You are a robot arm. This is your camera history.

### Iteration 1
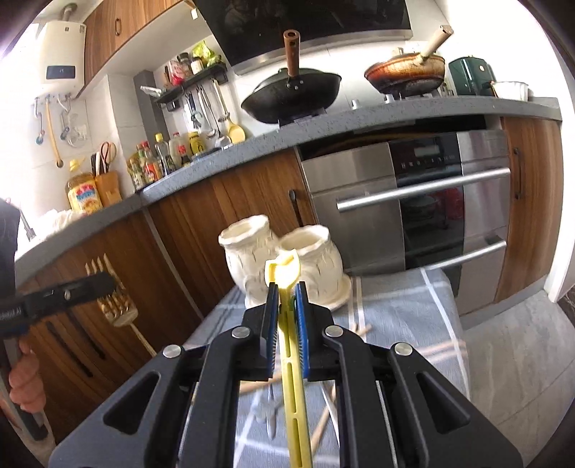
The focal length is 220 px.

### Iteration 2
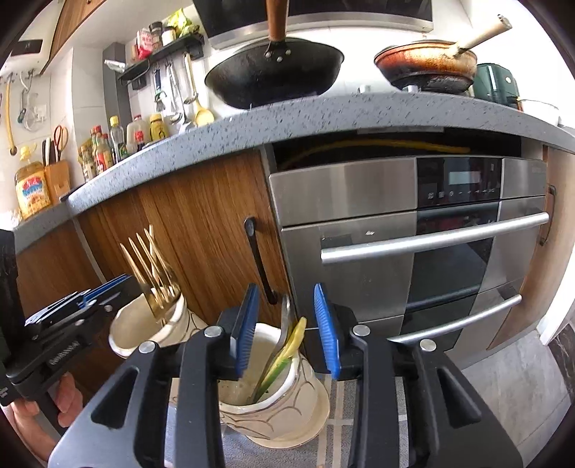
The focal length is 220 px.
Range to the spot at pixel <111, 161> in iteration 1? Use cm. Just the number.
77.5

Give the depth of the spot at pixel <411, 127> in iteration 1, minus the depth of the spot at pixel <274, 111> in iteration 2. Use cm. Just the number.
25.4

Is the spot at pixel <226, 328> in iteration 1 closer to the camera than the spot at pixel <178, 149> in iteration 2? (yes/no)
No.

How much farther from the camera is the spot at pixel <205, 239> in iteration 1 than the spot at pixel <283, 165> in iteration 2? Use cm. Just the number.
28.3

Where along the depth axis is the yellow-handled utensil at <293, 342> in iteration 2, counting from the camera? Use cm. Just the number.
12.8

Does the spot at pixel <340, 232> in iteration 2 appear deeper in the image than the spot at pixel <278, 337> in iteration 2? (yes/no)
Yes.

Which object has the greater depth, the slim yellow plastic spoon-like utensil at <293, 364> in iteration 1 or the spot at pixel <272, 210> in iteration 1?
spot at pixel <272, 210> in iteration 1

